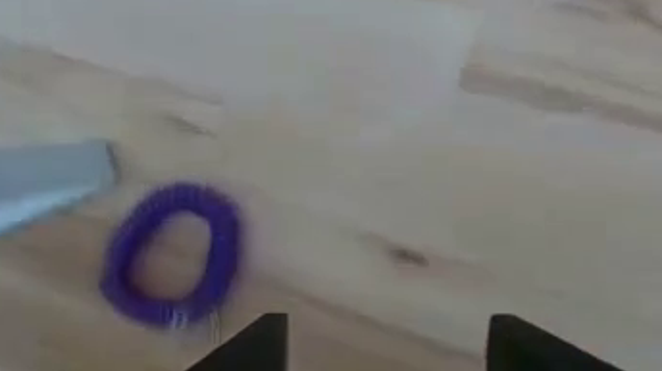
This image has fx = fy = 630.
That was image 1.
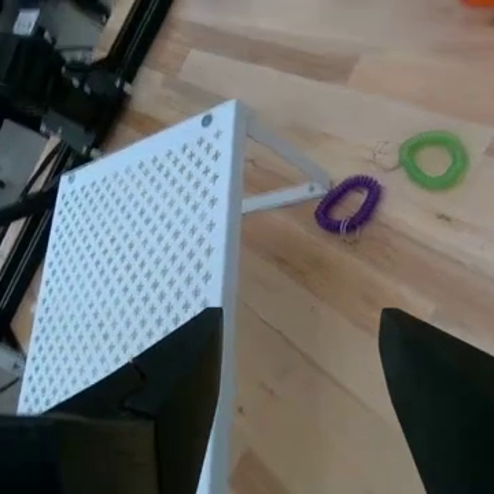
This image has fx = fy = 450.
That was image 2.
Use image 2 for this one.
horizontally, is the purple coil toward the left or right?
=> Right
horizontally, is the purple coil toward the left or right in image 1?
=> Left
